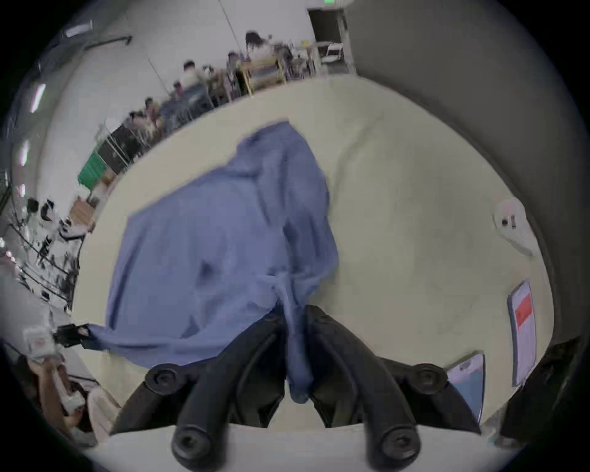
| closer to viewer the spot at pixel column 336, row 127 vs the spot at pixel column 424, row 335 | the spot at pixel column 424, row 335 |
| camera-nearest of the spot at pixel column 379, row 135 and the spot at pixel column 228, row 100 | the spot at pixel column 379, row 135 |
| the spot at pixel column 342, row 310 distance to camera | 19 cm |
